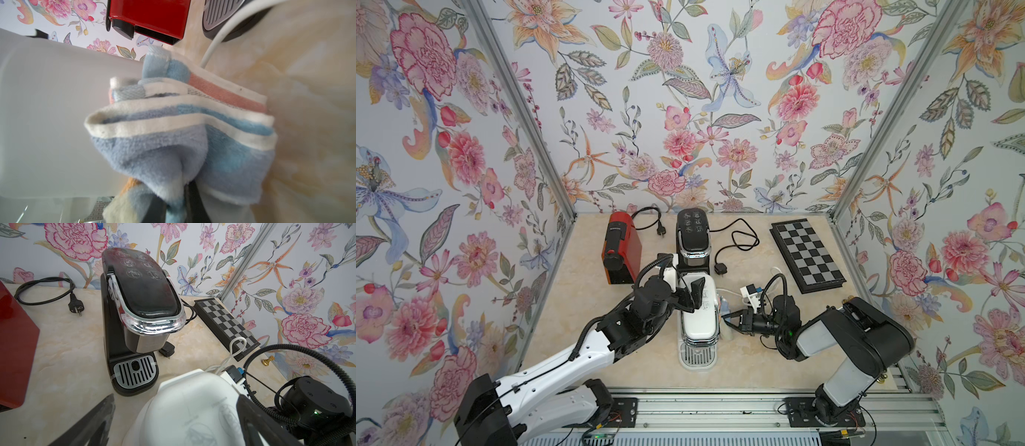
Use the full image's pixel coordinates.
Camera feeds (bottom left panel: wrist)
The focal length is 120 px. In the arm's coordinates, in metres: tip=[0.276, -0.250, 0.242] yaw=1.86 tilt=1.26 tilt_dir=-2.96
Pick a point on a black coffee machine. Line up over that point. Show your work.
Black coffee machine: at (142, 299)
Where the gripper would land: (138, 440)
Offset right in the picture: about -0.046 m (as if seen from straight overhead; perspective puts the point's pixel right of the landing spot)
Offset up in the picture: about 0.108 m
Picture right, in the arm's axes = (cos(yaw), sin(yaw)) = (cos(1.86), sin(1.86)) = (-0.285, 0.958)
Picture up, in the arm's axes = (-sin(yaw), cos(yaw)) = (-0.958, -0.285)
Move = offset right * picture right + offset up * picture up = -0.046 * (-0.285, 0.958) + 0.108 * (-0.958, -0.285) = (-0.090, -0.075) m
New position = tip + move = (0.276, -0.250) + (-0.090, -0.075) = (0.186, -0.325) m
Length of the move = sqrt((-0.090)^2 + (-0.075)^2) = 0.117 m
Lined up before moving (within 0.02 m)? 0.117 >= 0.02, so no
